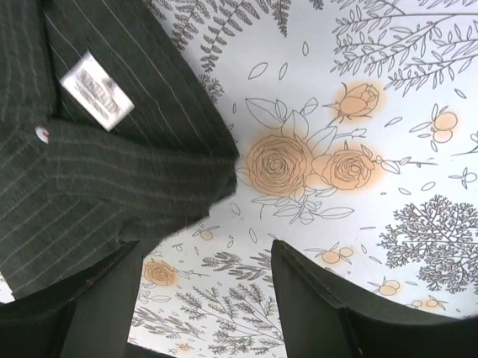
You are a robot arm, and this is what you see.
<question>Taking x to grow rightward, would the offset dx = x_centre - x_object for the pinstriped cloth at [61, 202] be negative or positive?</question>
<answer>positive</answer>
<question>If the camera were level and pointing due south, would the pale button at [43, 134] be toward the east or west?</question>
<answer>east</answer>
